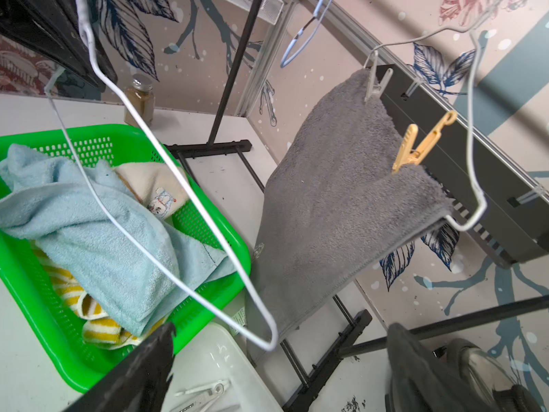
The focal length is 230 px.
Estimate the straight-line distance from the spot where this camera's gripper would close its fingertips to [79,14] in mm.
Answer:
219

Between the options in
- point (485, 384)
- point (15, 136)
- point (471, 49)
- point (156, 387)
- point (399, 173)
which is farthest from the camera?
point (471, 49)

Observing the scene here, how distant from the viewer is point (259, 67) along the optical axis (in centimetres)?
81.8

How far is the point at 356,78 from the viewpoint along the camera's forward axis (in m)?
0.40

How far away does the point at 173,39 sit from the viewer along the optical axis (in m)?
0.64

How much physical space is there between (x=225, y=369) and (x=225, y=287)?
0.12m

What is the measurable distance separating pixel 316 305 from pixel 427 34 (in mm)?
579

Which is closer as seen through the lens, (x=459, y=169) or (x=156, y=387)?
(x=156, y=387)

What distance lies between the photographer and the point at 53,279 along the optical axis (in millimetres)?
312

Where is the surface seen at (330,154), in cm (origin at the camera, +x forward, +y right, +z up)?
(41.0, 10.2, 8.6)

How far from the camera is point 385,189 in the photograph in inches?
9.45

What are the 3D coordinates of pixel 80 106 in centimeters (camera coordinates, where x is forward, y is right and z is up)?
(55.4, -45.8, 21.9)

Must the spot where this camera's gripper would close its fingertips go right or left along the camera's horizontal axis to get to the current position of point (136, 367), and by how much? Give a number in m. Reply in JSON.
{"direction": "left", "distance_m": 0.045}

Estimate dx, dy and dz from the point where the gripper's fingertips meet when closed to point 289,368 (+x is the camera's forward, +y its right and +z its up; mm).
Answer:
(340, 25, -234)

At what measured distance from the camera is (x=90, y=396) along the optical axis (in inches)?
2.47

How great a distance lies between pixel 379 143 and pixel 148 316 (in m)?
0.37

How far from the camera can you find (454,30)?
454 millimetres

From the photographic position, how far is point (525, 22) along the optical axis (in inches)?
15.31

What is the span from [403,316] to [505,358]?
199 millimetres

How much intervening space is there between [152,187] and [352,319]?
1.694 feet

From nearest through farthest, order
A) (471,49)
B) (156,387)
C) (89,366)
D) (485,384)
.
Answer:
(156,387) → (89,366) → (485,384) → (471,49)

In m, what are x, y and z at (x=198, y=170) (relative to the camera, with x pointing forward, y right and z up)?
(0.617, -0.201, 0.087)

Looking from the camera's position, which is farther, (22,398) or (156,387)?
(22,398)

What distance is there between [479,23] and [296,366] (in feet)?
2.29

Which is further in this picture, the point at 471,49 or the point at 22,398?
the point at 471,49

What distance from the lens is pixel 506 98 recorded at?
420 mm

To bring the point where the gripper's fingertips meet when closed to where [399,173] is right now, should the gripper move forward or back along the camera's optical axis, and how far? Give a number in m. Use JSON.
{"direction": "forward", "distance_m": 0.137}
